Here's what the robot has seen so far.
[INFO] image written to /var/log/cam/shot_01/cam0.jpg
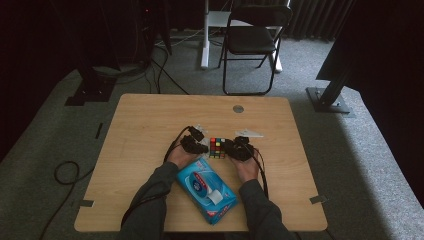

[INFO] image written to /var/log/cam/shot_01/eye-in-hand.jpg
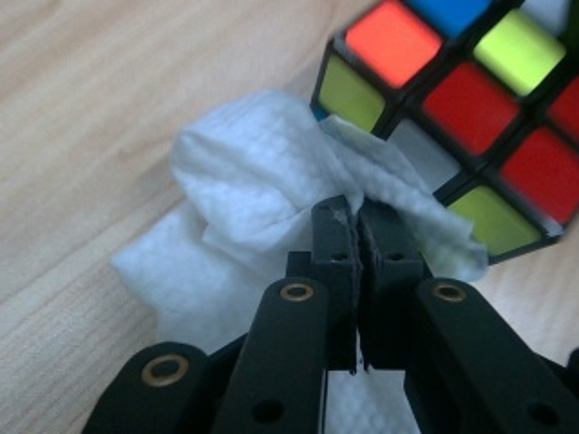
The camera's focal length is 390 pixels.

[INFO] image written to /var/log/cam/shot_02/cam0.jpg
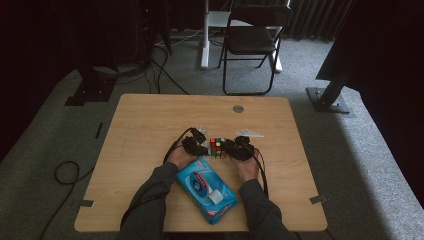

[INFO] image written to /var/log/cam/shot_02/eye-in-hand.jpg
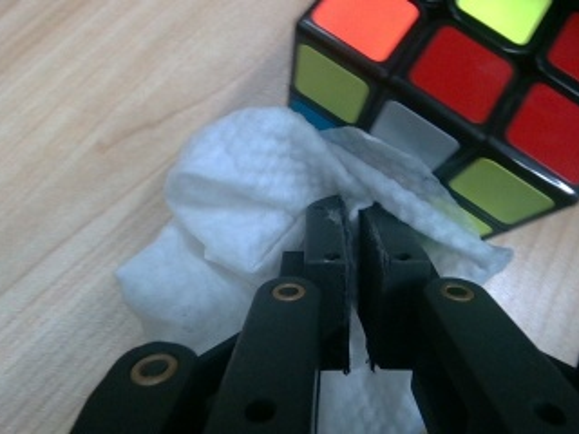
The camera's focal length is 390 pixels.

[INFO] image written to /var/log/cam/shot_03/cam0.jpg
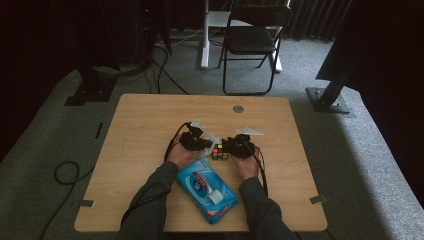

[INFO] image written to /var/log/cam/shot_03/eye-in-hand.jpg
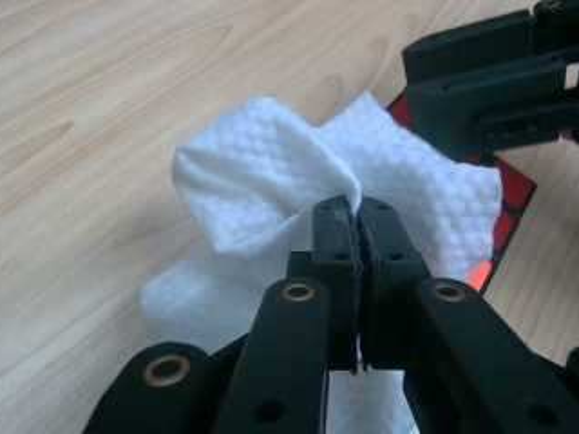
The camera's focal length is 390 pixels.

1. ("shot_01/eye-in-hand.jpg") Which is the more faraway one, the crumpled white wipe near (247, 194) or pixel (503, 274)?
pixel (503, 274)
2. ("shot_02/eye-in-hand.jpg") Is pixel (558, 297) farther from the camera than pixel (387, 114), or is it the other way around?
pixel (558, 297)
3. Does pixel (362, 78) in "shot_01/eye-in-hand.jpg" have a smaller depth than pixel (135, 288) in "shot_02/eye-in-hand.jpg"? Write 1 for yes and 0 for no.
1
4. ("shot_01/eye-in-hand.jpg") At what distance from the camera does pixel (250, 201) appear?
95mm
